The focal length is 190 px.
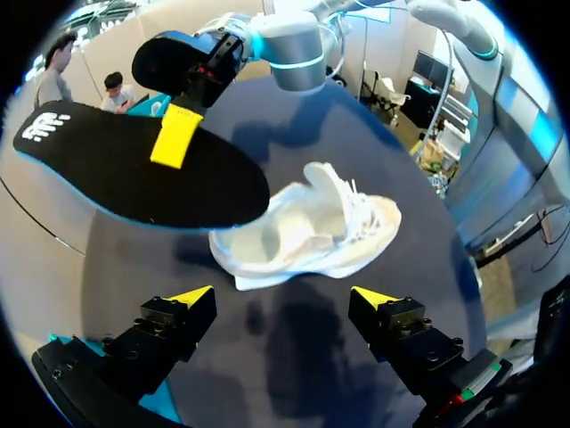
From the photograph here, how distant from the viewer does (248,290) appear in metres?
0.271

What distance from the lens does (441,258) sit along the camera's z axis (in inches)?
10.41

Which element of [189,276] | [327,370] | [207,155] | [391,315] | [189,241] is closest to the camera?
[391,315]

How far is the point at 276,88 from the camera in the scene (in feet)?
2.082

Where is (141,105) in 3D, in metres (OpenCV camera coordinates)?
(-0.534, -0.423, 0.458)

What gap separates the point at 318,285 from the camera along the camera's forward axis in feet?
0.882

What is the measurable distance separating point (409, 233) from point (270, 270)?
269 millimetres

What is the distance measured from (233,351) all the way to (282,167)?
36.0cm

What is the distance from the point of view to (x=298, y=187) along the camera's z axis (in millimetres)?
218

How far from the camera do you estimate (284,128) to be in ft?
1.545

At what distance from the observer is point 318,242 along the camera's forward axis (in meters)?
0.193

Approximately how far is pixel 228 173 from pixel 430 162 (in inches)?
76.65

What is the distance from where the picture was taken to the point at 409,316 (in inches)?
2.42

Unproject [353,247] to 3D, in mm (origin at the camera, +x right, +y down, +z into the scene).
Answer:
(93, 38, 237)

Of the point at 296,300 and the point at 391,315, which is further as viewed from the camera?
the point at 296,300

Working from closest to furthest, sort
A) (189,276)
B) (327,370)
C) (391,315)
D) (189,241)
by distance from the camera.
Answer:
(391,315) < (327,370) < (189,276) < (189,241)

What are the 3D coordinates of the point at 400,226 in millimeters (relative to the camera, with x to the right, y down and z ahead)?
(220, 14, 307)

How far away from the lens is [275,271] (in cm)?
21.0

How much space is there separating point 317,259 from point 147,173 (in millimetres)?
192

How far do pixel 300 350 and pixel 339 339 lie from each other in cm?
5.9

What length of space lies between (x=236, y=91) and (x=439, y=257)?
2.909 ft

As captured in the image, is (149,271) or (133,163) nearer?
(133,163)

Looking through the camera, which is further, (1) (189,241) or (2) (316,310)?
(1) (189,241)
